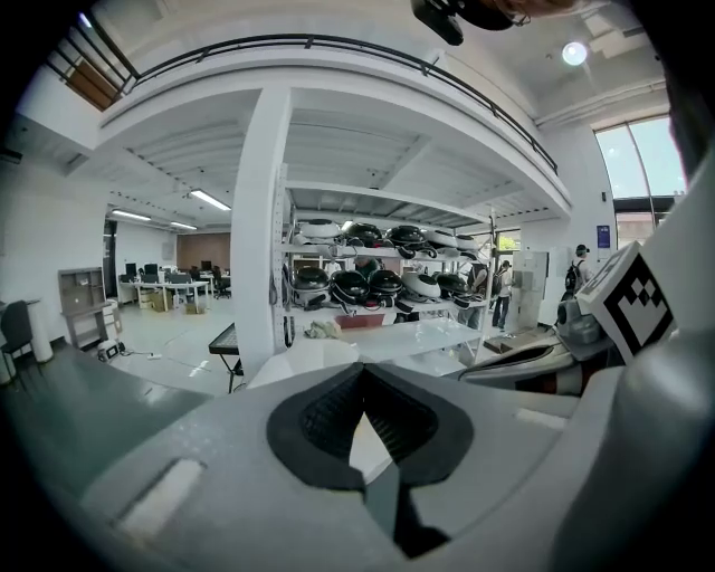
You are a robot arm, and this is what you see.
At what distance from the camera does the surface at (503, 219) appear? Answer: Around 375.4 cm.
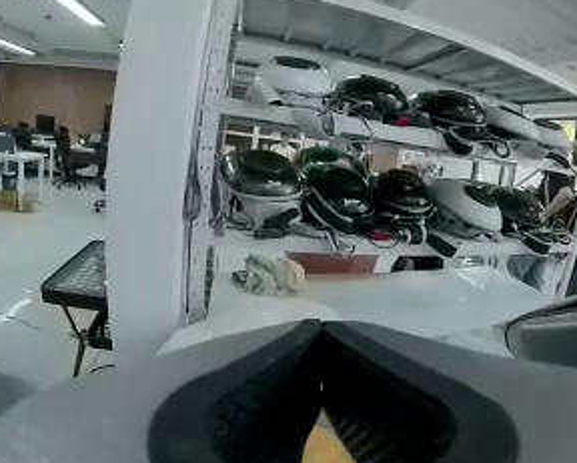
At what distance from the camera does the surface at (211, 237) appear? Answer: Around 95.6 cm.
